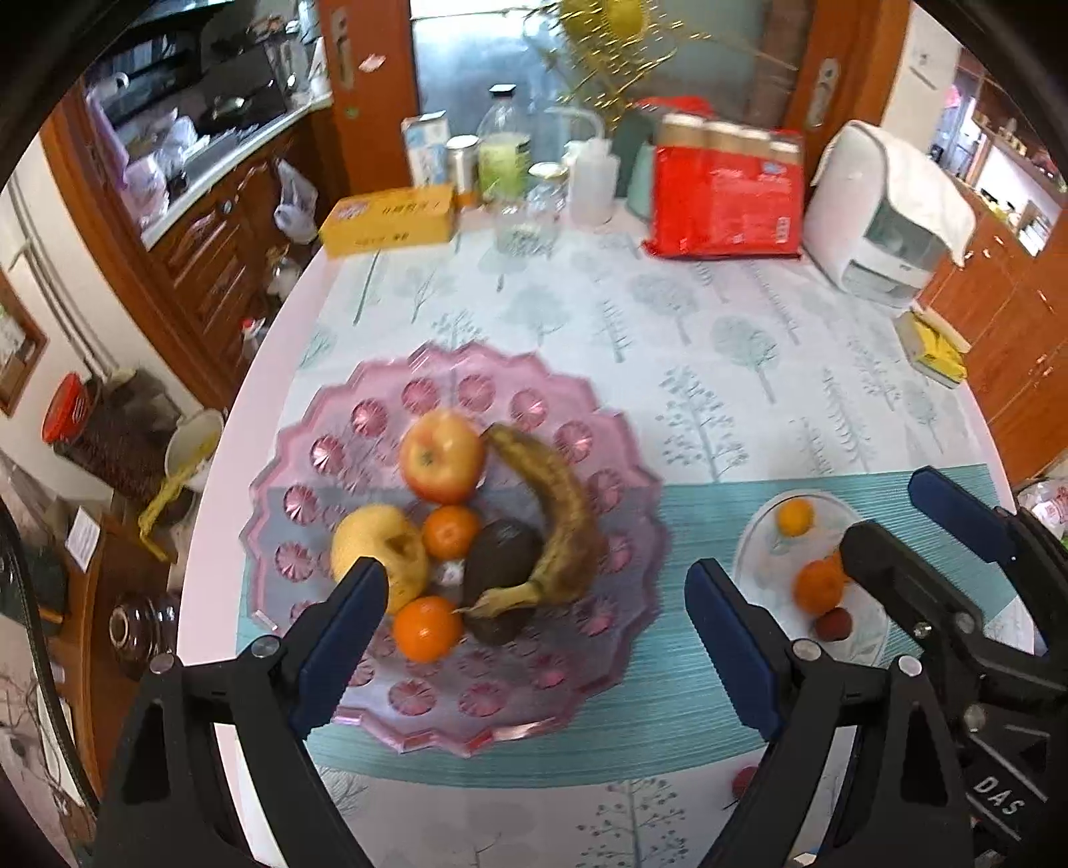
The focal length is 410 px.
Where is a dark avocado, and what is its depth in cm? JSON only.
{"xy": [506, 549], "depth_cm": 23.8}
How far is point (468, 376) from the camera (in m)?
0.307
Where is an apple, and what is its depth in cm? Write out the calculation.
Location: (442, 453)
Edge pixels: (425, 500), (458, 413)
Apparent size = sqrt((458 - 425)^2 + (500 - 413)^2) = 93 px
Actual size: about 6.2 cm
Depth = focal length * actual size / apparent size = 410 * 6.2 / 93 = 27.3 cm
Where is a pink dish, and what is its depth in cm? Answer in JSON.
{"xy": [335, 462], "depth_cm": 28.5}
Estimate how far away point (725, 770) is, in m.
0.210
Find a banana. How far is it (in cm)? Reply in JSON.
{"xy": [561, 577], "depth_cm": 21.4}
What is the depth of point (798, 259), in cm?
52.8
